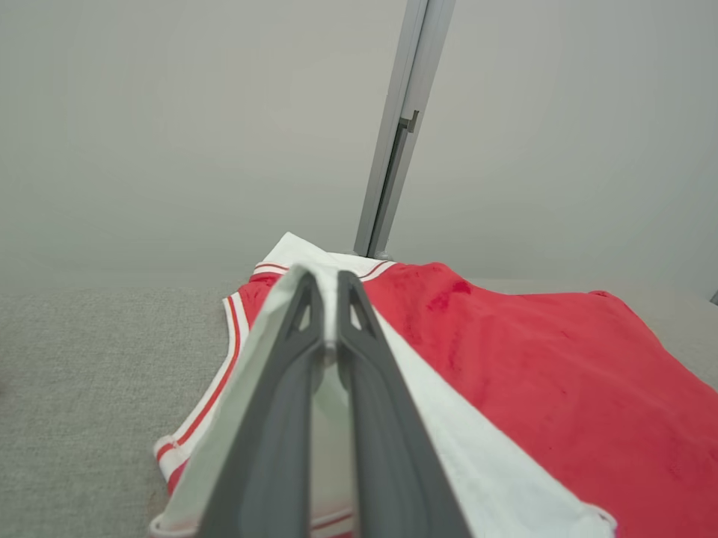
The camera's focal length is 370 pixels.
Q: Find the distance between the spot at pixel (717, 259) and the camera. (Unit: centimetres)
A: 96.4 centimetres
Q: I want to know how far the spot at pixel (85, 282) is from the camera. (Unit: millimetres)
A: 312 millimetres
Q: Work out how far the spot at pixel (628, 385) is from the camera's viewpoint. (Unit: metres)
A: 0.293 metres
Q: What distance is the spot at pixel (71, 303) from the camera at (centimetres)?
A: 28.1 centimetres
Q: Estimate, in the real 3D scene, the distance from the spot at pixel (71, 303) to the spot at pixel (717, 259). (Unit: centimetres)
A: 135.5 centimetres
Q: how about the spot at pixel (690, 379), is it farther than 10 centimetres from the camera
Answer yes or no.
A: yes
